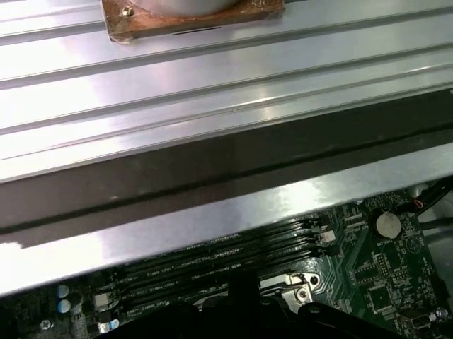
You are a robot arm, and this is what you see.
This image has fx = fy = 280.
Query: Give your best guess for how wide the coin battery is. Give it in cm.
Result: Approximately 2.0 cm
Query: What depth would a depth sensor at the camera report for the coin battery? Give it in cm.
Result: Approximately 20.8 cm
